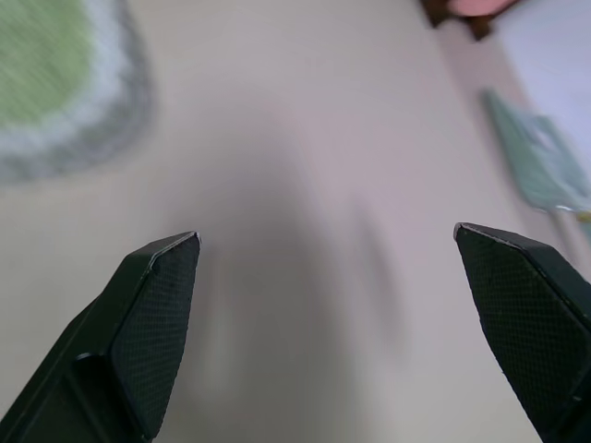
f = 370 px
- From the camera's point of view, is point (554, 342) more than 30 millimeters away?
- yes
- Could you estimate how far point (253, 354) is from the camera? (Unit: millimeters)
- about 120 millimeters
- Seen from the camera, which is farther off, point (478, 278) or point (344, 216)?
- point (344, 216)
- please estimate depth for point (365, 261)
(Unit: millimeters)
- about 179 millimeters
